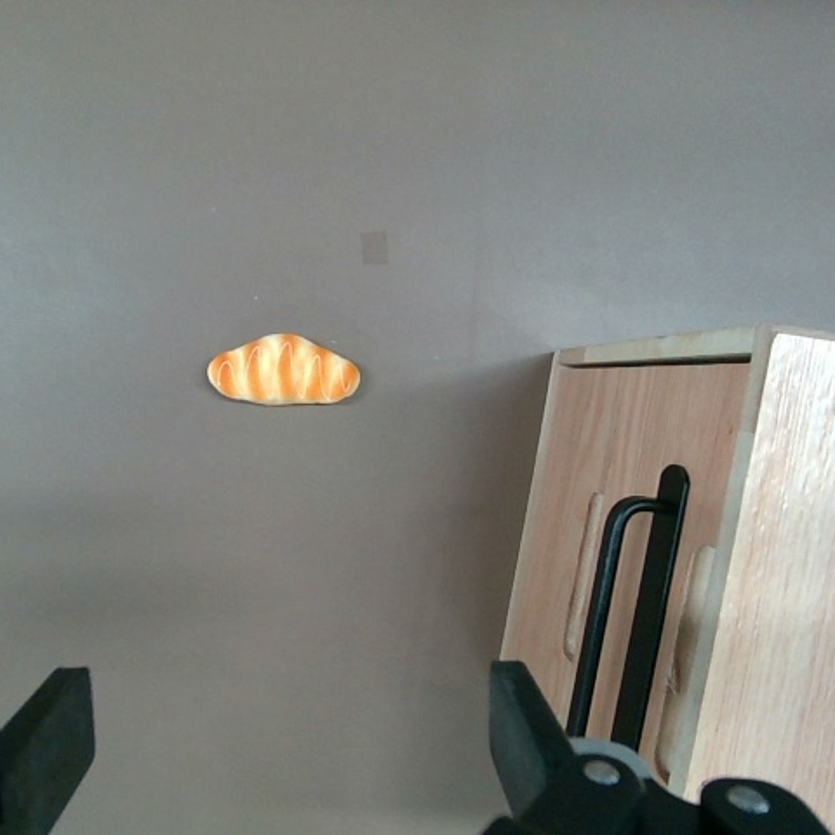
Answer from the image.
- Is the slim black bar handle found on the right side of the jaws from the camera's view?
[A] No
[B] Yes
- B
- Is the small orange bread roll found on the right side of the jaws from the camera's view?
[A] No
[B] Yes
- A
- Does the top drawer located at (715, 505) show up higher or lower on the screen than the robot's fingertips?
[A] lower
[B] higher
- B
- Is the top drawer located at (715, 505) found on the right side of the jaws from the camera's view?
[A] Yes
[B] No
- A
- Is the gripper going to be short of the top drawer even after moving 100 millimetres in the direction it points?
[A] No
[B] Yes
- B
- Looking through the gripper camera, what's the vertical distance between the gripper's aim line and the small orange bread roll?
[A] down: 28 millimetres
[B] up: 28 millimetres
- B
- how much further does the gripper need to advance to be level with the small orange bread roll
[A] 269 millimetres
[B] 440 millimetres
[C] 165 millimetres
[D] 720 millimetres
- B
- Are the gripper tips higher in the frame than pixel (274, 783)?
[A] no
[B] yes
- B
